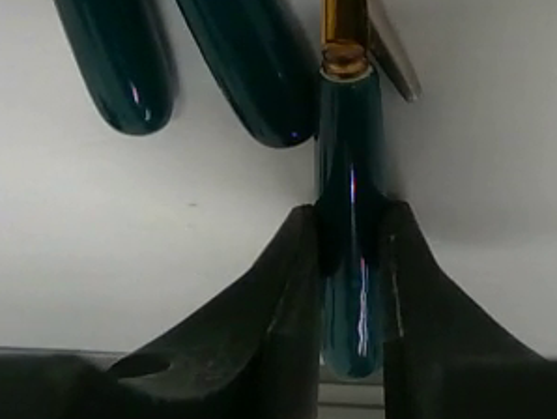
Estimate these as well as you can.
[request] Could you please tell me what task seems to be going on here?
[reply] Gripping a teal-handled object
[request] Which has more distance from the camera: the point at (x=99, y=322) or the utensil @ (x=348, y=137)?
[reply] the point at (x=99, y=322)
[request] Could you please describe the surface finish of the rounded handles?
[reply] Smooth and glossy, with bright reflections
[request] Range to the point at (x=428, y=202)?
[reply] 13.6 cm
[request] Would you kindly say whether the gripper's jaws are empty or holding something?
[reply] The jaws are closed around something.
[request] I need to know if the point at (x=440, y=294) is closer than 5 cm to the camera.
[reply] no
